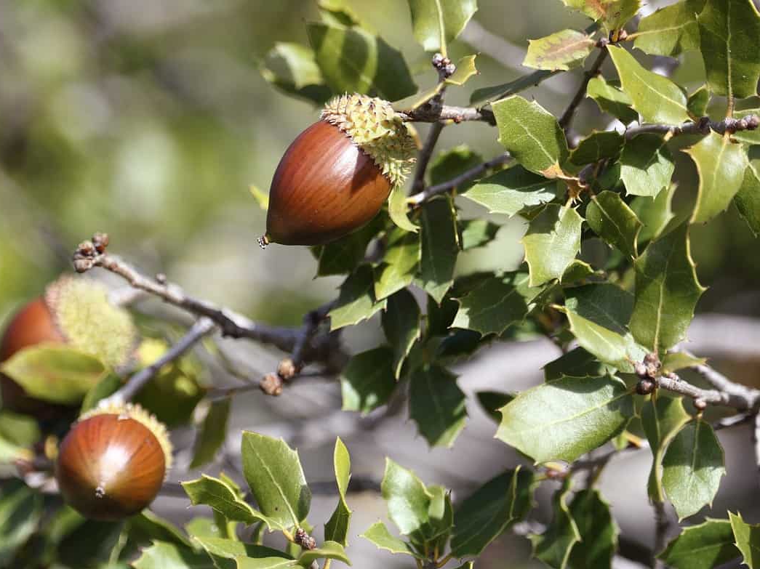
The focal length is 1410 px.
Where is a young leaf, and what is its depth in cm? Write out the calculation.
Pixel: (566, 417)
Endpoints: (496, 434), (633, 400)
Apparent size = √((633 - 496)² + (434 - 400)²) = 141 px
Physical size ≈ 2.2 cm
Distance = focal length × physical size / apparent size = 1410 × 2.2 / 141 = 22.0 cm
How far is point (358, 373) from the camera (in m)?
0.256
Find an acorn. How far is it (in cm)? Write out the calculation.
Pixel: (337, 171)
Endpoints: (265, 245), (395, 112)
Apparent size = √((395 - 265)² + (245 - 112)²) = 186 px
Physical size ≈ 3.0 cm
Distance = focal length × physical size / apparent size = 1410 × 3.0 / 186 = 22.7 cm
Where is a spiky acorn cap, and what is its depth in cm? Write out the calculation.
Pixel: (374, 132)
Endpoints: (335, 97), (411, 168)
Apparent size = √((411 - 335)² + (168 - 97)²) = 104 px
Physical size ≈ 1.7 cm
Distance = focal length × physical size / apparent size = 1410 × 1.7 / 104 = 23.0 cm
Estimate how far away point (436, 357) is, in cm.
25.3
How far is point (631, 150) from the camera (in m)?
0.220
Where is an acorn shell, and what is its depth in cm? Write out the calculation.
Pixel: (110, 466)
Endpoints: (58, 484), (169, 447)
Apparent size = √((169 - 58)² + (484 - 447)²) = 117 px
Physical size ≈ 2.0 cm
Distance = focal length × physical size / apparent size = 1410 × 2.0 / 117 = 24.1 cm
